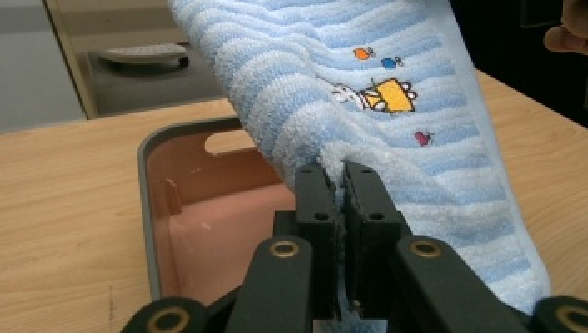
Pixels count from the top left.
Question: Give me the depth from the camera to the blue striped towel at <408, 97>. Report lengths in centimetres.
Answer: 18.5 centimetres

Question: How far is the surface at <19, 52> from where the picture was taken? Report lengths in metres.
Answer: 1.124 metres

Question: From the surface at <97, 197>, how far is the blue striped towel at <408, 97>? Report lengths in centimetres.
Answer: 31.5 centimetres

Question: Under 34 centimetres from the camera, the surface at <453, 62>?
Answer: yes

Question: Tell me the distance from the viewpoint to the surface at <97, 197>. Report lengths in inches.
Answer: 14.1 inches

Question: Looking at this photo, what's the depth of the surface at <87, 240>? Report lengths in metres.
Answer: 0.318 metres

